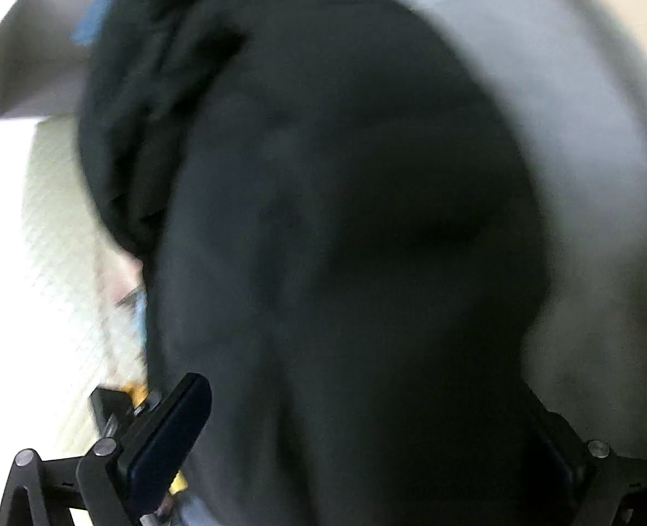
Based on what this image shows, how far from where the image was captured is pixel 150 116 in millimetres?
246

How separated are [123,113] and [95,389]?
15.21 inches

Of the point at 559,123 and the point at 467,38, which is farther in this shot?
the point at 467,38

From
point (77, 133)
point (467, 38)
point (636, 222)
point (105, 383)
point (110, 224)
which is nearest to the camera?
point (636, 222)

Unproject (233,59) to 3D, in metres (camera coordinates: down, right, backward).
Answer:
(-0.135, -0.062, -0.189)

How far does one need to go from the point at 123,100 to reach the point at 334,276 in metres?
0.262

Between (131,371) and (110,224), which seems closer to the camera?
(110,224)

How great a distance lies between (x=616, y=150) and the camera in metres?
0.071

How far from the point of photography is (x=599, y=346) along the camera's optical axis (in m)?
0.081

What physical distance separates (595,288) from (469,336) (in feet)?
0.159

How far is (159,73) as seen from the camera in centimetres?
21.2

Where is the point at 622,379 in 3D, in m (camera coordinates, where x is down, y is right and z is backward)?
(0.038, 0.098, -0.073)

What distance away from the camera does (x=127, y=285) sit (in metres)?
0.885

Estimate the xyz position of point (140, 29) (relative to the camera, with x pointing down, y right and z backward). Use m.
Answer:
(-0.198, -0.159, -0.202)

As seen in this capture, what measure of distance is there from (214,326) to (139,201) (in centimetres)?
25.4

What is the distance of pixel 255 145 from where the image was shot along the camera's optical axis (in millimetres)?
154

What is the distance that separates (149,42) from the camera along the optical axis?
201 millimetres

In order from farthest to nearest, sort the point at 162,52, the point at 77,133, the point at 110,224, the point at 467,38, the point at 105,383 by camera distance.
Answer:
the point at 105,383
the point at 110,224
the point at 77,133
the point at 162,52
the point at 467,38

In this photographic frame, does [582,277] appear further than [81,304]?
No

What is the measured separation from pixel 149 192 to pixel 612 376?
0.401 m

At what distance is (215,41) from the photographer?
0.617 ft

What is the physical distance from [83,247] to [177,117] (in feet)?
3.318

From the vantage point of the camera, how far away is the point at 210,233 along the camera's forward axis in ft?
0.591
